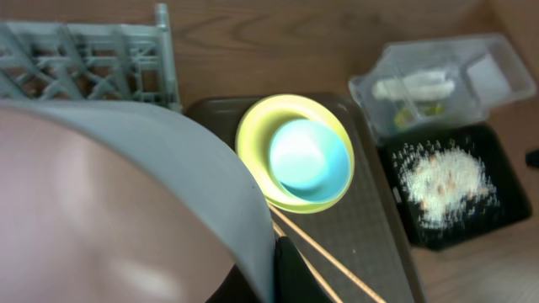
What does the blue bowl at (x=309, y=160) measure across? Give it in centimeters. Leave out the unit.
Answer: 11
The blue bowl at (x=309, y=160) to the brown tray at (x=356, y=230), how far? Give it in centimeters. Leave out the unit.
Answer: 13
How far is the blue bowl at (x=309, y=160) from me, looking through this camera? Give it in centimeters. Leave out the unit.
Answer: 43
